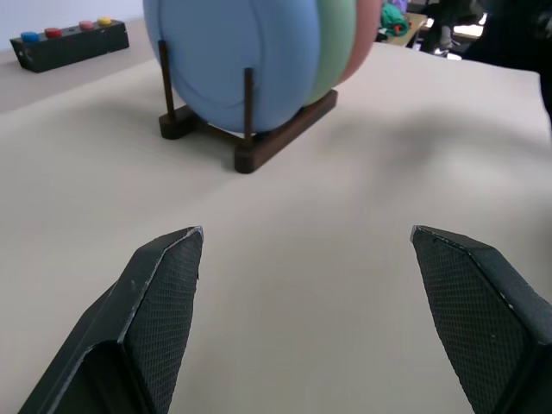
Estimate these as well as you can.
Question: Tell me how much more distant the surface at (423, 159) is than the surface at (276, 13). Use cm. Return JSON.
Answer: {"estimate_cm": 9.8}

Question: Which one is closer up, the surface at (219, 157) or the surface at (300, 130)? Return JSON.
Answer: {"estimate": "surface at (219, 157)"}

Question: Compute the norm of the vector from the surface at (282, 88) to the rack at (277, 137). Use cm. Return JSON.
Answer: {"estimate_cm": 6.1}

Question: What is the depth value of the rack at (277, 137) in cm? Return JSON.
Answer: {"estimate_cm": 33.2}

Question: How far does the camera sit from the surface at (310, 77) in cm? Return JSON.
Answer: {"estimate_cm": 27.8}

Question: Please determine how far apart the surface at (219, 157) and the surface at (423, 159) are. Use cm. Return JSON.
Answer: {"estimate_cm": 19.9}

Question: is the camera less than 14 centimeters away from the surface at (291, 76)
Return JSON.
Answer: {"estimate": false}

